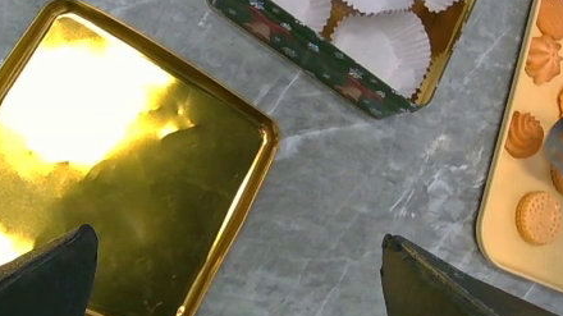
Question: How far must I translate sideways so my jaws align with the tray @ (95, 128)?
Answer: Left: 10.1 cm.

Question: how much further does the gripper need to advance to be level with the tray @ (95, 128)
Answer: 15.1 cm.

